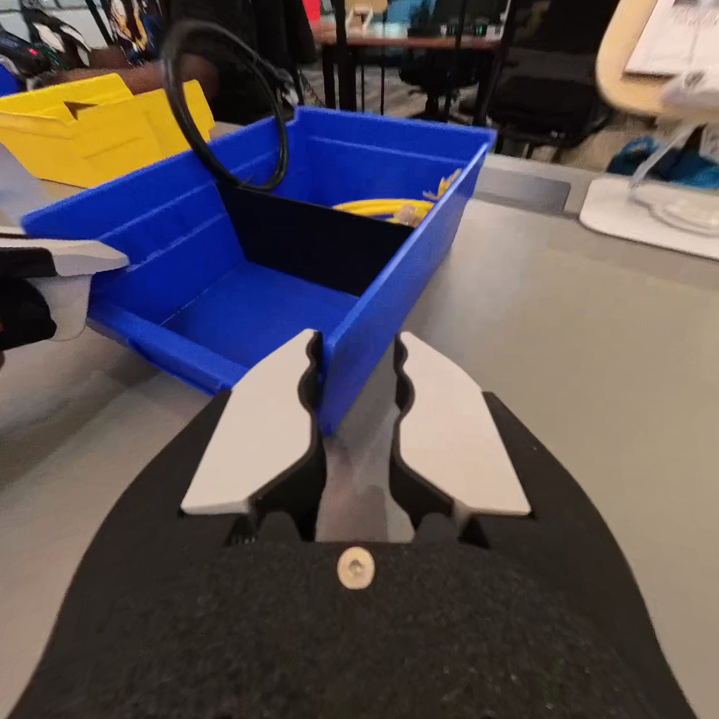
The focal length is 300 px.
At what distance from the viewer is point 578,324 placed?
10.21 inches

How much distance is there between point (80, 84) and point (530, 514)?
93.7 cm

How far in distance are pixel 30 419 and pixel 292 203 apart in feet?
0.793

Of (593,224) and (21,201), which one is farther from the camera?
(21,201)

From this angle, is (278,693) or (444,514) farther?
(444,514)

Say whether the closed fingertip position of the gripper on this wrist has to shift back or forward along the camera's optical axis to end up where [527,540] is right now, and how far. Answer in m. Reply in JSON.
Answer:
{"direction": "back", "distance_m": 0.086}

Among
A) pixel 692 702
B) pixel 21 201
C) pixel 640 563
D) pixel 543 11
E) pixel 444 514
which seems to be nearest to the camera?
pixel 444 514

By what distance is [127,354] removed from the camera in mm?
244

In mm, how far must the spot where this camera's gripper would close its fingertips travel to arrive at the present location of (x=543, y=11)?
1772

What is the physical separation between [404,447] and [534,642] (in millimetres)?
39

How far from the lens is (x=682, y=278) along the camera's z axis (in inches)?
11.69

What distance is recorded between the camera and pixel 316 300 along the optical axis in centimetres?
28.0

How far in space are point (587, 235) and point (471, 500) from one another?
41.1cm

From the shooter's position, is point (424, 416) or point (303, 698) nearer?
point (303, 698)

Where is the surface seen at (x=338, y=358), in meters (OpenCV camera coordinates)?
(-0.009, 0.000, 0.125)

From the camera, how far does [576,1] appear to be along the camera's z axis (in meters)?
1.067

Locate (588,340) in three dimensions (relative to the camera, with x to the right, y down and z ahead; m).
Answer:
(0.188, -0.015, 0.247)

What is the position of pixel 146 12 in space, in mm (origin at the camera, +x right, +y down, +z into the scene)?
(-526, -858, 746)

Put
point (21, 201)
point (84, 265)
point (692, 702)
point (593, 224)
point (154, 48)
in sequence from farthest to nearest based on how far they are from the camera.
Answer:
point (154, 48)
point (21, 201)
point (593, 224)
point (84, 265)
point (692, 702)

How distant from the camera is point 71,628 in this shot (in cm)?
4.5

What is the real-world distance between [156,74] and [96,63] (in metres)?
0.311

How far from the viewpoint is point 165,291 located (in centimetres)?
25.7

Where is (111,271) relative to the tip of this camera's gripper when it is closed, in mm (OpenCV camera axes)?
(-178, -52, 73)

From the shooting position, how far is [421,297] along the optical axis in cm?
28.4

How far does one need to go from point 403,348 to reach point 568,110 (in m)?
1.773

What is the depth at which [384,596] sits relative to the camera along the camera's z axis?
0.046 meters

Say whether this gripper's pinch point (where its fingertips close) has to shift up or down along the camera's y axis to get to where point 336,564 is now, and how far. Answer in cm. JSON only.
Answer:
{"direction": "down", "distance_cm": 4.4}
